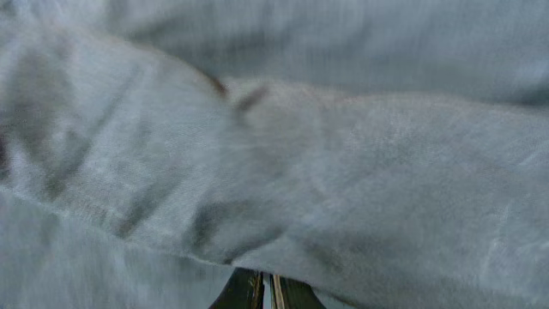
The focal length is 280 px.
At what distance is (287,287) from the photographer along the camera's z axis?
0.06m
